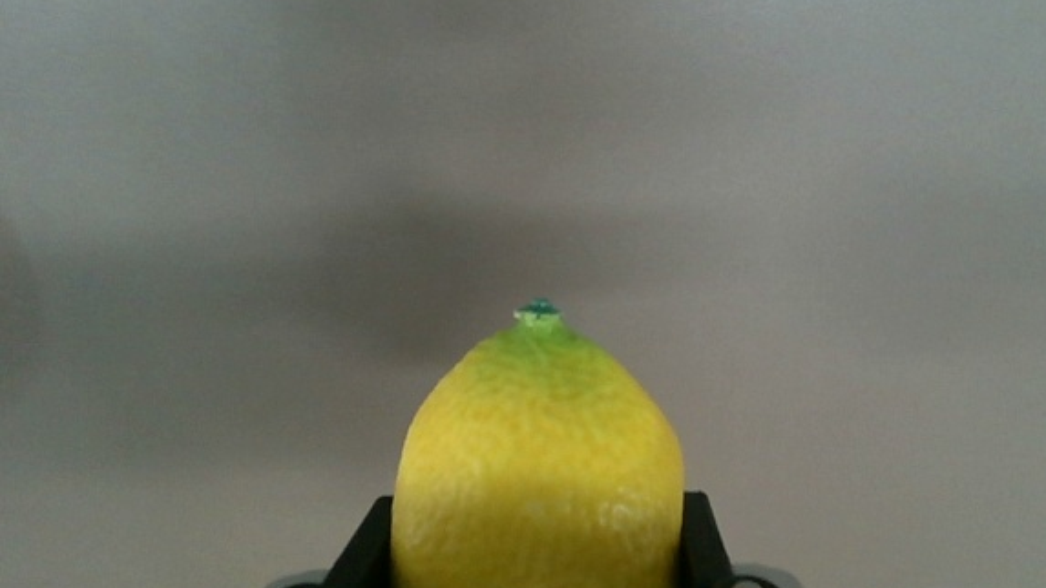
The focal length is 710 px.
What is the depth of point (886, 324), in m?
0.316
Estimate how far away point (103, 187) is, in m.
0.309
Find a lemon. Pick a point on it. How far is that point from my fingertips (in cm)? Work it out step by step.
Where the fingertips would meet: pixel (542, 521), depth ≈ 16.4 cm
Lemon: pixel (541, 484), depth ≈ 13.5 cm
Forward = object depth - fingertip depth = 13.5 - 16.4 = -2.9 cm
Right of the fingertips ≈ 0.2 cm
Down from the fingertips ≈ -1.7 cm
Straight-line distance = sqrt(forward^2 + right^2 + down^2) = sqrt((-2.9)^2 + 0.2^2 + (-1.7)^2) = 3.4 cm
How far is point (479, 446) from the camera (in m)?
0.141
